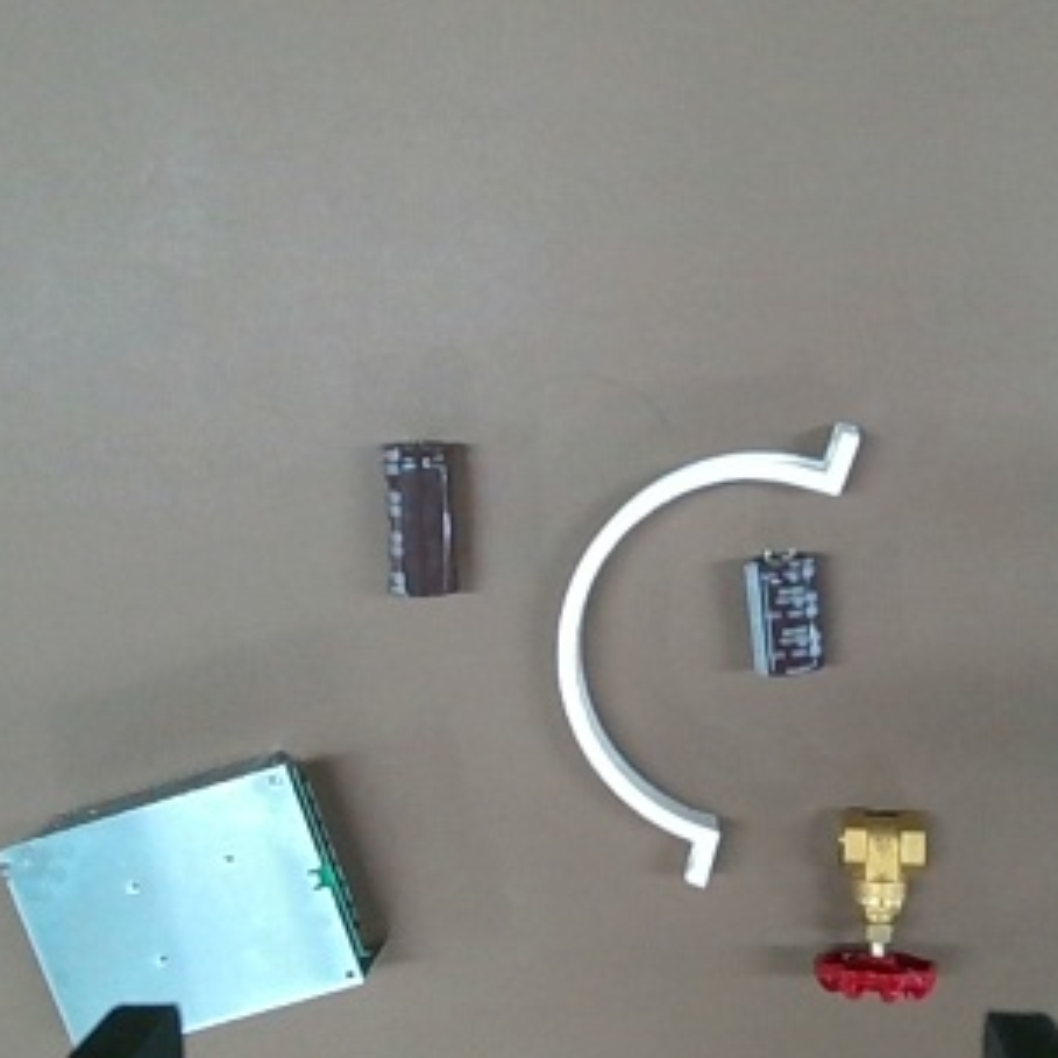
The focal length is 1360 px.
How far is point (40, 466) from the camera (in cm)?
56.6
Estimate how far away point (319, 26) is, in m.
0.537
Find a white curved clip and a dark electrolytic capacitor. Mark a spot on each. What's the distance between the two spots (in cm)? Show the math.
White curved clip: pixel (822, 473), depth ≈ 53.4 cm
Dark electrolytic capacitor: pixel (420, 469), depth ≈ 54.1 cm
Gap across the image ≈ 15.9 cm
Depth gap = 54.1 - 53.4 = 0.7 cm
Straight-line distance = sqrt(gap across the image^2 + depth gap^2) = sqrt(15.9^2 + 0.7^2) = 15.9 cm
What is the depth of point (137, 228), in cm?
55.0
